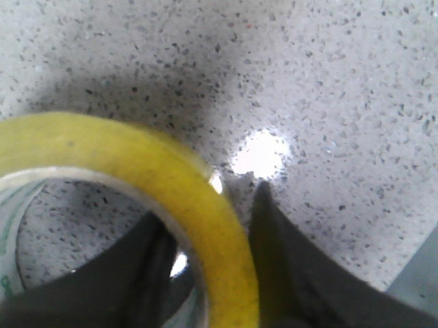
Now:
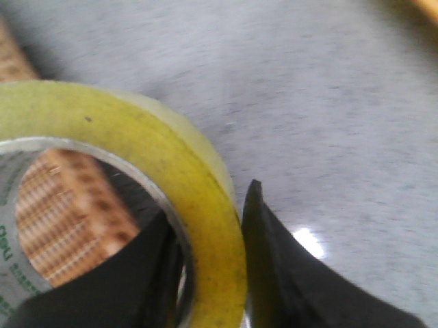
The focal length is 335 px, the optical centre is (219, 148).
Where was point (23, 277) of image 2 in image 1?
moved
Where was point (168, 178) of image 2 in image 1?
moved
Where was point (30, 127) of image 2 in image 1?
moved
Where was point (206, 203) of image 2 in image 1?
moved
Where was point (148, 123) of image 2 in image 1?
moved
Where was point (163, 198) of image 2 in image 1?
moved
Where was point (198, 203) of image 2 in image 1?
moved
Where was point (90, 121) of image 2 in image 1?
moved
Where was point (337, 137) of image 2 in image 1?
out of view
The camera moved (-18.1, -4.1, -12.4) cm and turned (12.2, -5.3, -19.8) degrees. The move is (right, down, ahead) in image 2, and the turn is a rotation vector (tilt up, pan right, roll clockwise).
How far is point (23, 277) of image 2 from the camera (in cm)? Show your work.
Match in image 1: it moved, so can't triangulate
Depth by eye ≈ 12.9 cm
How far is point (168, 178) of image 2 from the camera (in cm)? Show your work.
Match in image 1: it moved, so can't triangulate
Depth by eye ≈ 8.6 cm
